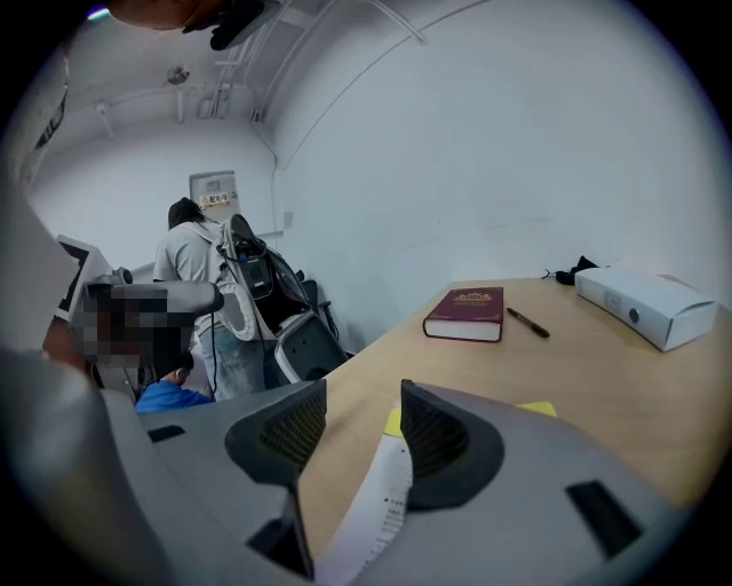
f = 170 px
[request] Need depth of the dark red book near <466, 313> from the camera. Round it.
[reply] Approx. 32cm.
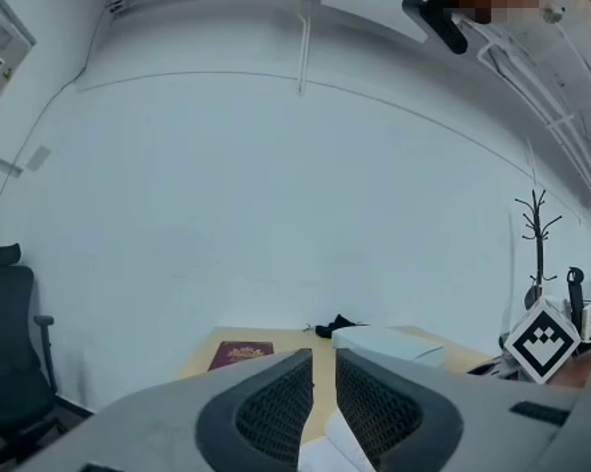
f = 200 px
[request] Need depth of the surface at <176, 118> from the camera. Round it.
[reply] Approx. 91cm.
